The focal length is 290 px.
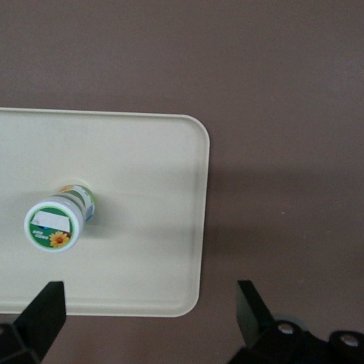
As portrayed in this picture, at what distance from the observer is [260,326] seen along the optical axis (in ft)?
0.341

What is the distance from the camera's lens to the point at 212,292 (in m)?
0.404

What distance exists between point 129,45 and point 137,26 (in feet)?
0.076

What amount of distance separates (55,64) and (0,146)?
0.384 ft

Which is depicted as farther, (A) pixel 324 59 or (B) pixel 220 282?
(B) pixel 220 282

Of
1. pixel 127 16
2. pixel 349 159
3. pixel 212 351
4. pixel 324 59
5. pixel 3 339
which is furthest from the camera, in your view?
pixel 212 351

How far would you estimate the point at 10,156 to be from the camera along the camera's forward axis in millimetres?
343

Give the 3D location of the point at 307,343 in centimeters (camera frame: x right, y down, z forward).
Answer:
(4.0, 5.2, 9.4)

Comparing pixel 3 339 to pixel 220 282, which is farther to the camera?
pixel 220 282

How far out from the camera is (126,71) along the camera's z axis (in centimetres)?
33.5

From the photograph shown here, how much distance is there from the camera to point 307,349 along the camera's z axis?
0.092 meters

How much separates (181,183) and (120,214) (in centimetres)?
8.7

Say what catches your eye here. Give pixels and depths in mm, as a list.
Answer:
- gum (54, 224): 277 mm
- tray (137, 167): 358 mm

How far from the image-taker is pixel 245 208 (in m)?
0.382

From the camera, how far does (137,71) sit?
1.102 ft

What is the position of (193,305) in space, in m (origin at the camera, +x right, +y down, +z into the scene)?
(0.015, 0.167, 0.395)

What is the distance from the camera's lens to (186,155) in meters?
0.359

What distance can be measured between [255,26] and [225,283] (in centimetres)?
32.6
